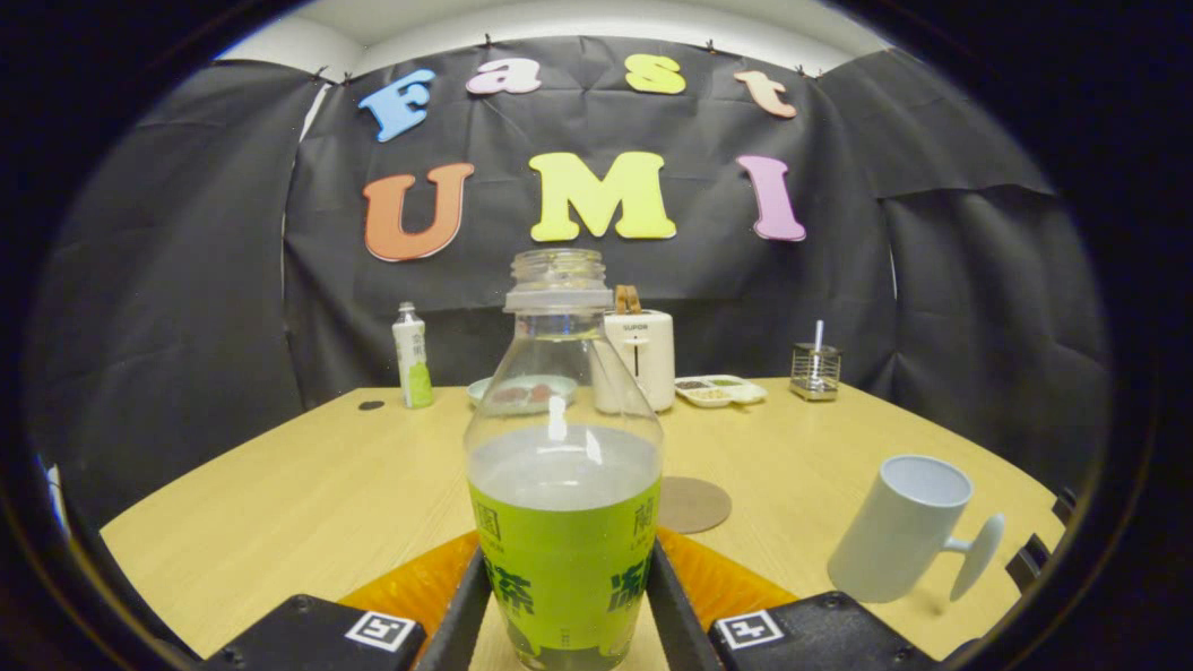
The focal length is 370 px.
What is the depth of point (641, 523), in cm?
10.3
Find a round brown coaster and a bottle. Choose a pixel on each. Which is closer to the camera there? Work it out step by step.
Round brown coaster: pixel (694, 502), depth ≈ 29.3 cm
Bottle: pixel (564, 432), depth ≈ 9.9 cm
Compare the depths: 9.9 < 29.3
Closer to the camera: bottle
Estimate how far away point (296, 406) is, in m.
0.805
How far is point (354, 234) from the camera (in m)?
0.760
